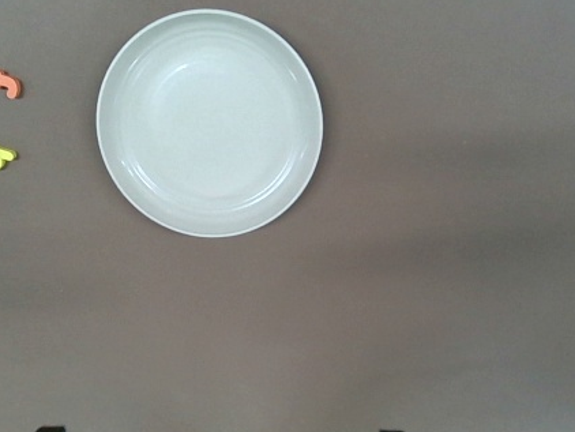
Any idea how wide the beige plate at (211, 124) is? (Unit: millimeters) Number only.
200

